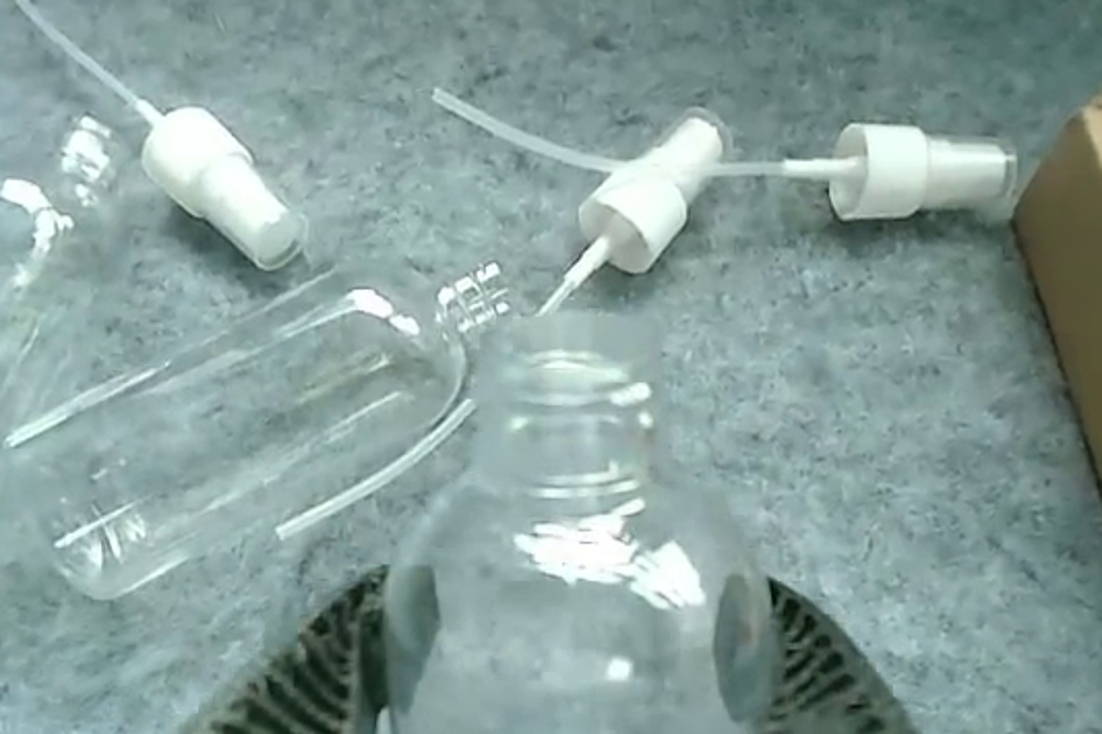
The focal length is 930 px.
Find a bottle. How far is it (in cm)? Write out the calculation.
Position in the image: (213, 441)
Opposite edges: (34, 531), (504, 298)
Size in the image = √((504 - 34)² + (531 - 298)²) = 525 px
Physical size ≈ 12.6 cm
Depth = focal length × physical size / size in the image = 930 × 12.6 / 525 = 22.3 cm
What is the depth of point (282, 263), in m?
0.246
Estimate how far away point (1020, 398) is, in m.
0.229
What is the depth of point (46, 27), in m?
0.278
